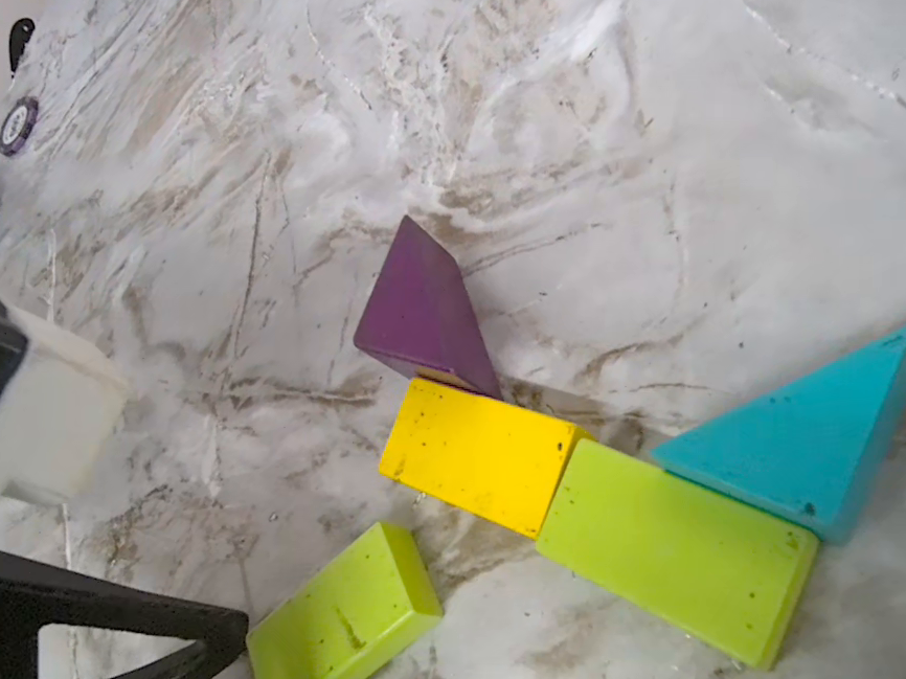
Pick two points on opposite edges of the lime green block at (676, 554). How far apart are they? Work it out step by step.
Actual size ~ 6.0 cm
Edges: (553, 502), (795, 604)
Size in the image = sqrt((795 - 553)**2 + (604 - 502)**2) = 263 px
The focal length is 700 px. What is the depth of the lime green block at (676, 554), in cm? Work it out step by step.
Depth = focal length * actual size / size in the image = 700 * 6.0 / 263 = 16.0 cm
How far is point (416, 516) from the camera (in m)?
0.22
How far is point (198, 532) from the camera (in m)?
0.27
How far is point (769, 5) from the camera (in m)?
0.20
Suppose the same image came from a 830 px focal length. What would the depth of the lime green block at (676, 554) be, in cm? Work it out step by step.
Depth = focal length * actual size / size in the image = 830 * 6.0 / 263 = 18.9 cm
